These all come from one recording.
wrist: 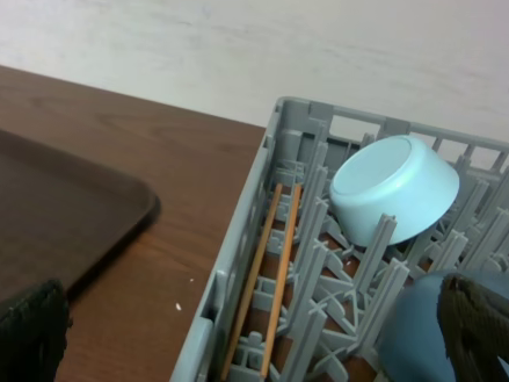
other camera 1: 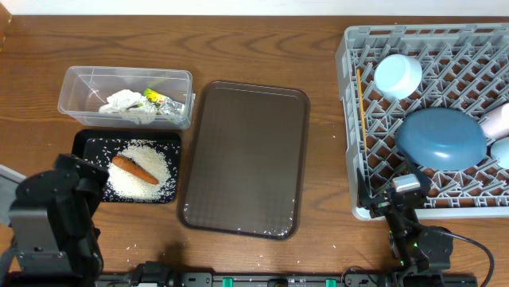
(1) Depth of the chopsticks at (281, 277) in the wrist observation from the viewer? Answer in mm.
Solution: 309
